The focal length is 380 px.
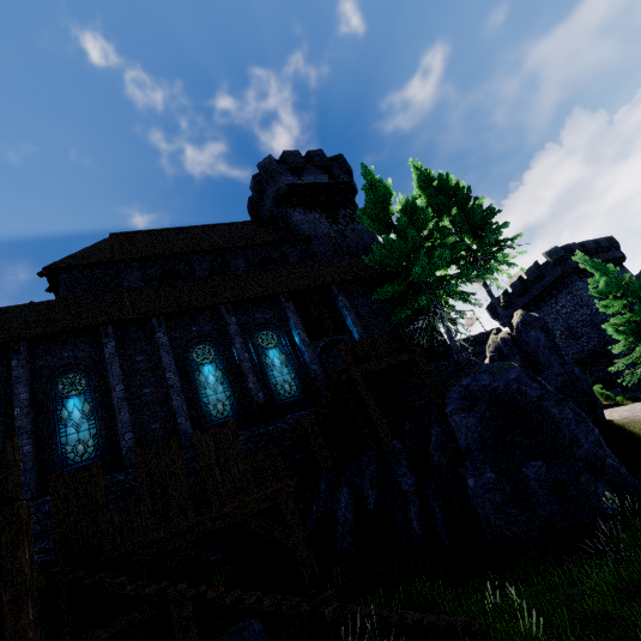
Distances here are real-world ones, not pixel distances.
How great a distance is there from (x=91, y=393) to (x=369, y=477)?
35.8 ft

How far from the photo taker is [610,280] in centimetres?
2475

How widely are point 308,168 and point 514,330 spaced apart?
19.8 metres

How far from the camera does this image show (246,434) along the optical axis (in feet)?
48.5

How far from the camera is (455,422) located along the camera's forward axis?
46.5ft

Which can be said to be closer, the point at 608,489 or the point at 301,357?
the point at 608,489

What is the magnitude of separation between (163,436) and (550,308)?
1651 inches

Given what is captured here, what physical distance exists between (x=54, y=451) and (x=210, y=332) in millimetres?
7148

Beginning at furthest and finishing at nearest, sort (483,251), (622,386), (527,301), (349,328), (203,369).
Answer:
(527,301) > (622,386) > (483,251) > (349,328) > (203,369)

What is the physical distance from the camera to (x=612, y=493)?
41.4ft

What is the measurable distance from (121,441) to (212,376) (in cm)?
417

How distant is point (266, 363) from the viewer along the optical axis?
17385 mm

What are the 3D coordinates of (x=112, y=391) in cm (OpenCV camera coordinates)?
(-788, 266, 1440)

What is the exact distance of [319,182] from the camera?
2968cm

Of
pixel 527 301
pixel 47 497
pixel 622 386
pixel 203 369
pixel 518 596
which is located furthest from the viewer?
pixel 527 301

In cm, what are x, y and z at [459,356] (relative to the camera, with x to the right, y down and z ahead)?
(609, 156, 1687)

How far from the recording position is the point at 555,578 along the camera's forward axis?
10130 millimetres

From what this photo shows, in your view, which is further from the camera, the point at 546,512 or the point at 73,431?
the point at 73,431

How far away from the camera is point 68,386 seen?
14.5 m

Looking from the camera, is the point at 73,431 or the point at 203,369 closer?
the point at 73,431

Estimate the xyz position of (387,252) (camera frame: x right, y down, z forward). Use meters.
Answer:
(3.23, -3.30, 18.50)

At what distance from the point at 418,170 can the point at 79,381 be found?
22.9 m

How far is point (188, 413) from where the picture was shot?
49.7 feet
